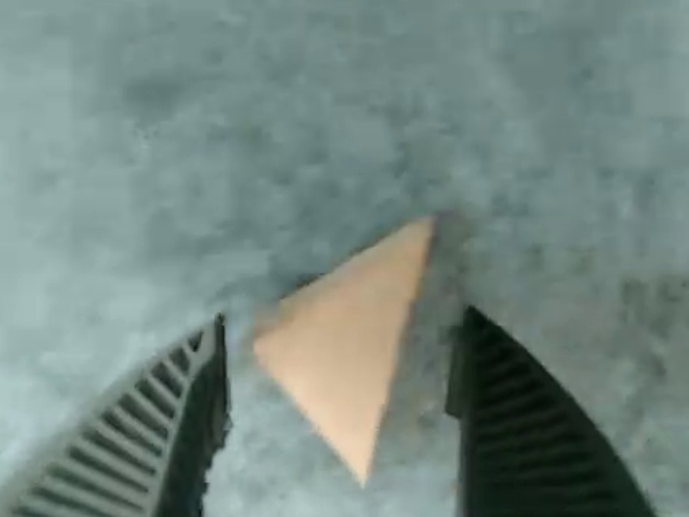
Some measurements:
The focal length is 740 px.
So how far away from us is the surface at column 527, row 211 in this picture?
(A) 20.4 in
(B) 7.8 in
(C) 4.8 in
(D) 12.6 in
C
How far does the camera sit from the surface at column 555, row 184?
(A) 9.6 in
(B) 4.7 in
B
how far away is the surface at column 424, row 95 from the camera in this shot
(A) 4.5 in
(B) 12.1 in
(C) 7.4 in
A
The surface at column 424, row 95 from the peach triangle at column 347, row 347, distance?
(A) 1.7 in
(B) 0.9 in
A
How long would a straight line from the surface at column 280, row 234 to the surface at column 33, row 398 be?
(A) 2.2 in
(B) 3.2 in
A
